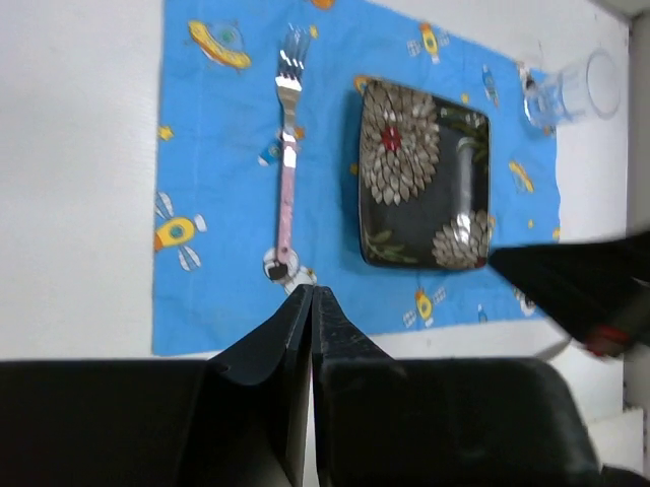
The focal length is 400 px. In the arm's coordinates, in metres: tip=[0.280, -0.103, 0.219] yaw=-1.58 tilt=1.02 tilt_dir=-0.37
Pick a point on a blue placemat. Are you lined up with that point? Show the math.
Blue placemat: pixel (215, 291)
Going straight down, the gripper lands at: (197, 278)
Error right in the picture ~ 0.016 m
Error up in the picture ~ -0.012 m
Picture right, in the arm's axes = (cos(yaw), sin(yaw)) = (cos(-1.58), sin(-1.58)) = (-0.009, -1.000)
Picture up, in the arm's axes = (-sin(yaw), cos(yaw)) = (1.000, -0.009)
Move = error right * picture right + error up * picture up = 0.016 * (-0.009, -1.000) + (-0.012) * (1.000, -0.009) = (-0.012, -0.016) m
New position = tip + move = (0.280, -0.103) + (-0.012, -0.016) = (0.268, -0.119) m
Length of the move = sqrt((-0.012)**2 + (-0.016)**2) = 0.02000 m
Lined up (within 0.02 m)? 0.02000 >= 0.02, so no
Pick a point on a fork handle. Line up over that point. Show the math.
Fork handle: pixel (287, 180)
Going straight down, the gripper lands at: (197, 278)
Error right in the picture ~ 0.081 m
Error up in the picture ~ 0.090 m
Picture right, in the arm's axes = (cos(yaw), sin(yaw)) = (cos(-1.58), sin(-1.58)) = (-0.009, -1.000)
Picture up, in the arm's axes = (-sin(yaw), cos(yaw)) = (1.000, -0.009)
Move = error right * picture right + error up * picture up = 0.081 * (-0.009, -1.000) + 0.090 * (1.000, -0.009) = (0.089, -0.082) m
New position = tip + move = (0.280, -0.103) + (0.089, -0.082) = (0.369, -0.185) m
Length of the move = sqrt(0.089**2 + (-0.082)**2) = 0.121 m
Already lined up (within 0.02 m)? 0.121 >= 0.02, so no
